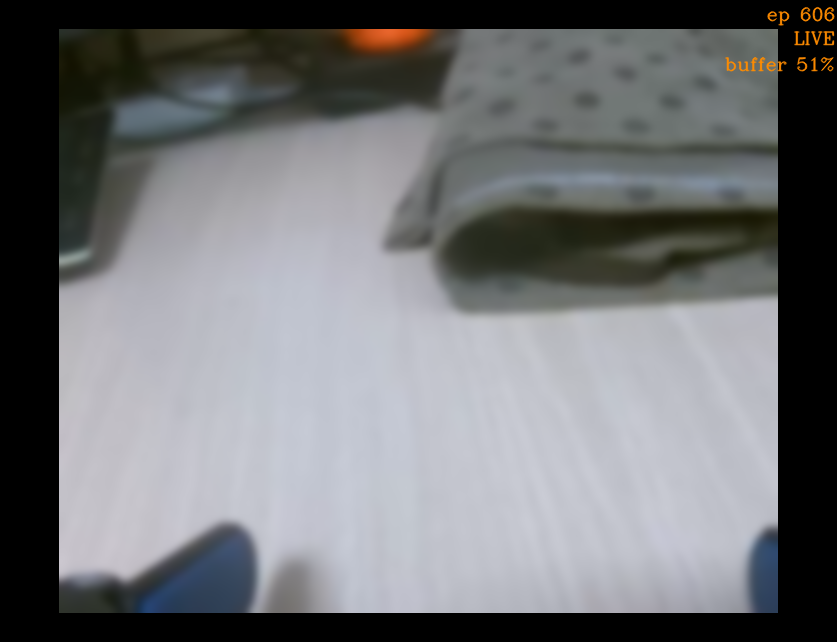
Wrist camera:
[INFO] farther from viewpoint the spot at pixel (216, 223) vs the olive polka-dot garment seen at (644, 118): spot at pixel (216, 223)
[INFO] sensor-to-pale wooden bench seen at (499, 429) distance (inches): 8
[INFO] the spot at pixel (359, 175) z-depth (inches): 14
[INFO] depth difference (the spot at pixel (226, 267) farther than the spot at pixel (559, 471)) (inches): 4
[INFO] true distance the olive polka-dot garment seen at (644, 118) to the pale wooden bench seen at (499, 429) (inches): 5
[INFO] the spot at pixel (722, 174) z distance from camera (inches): 9
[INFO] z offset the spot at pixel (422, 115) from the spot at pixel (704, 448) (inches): 10
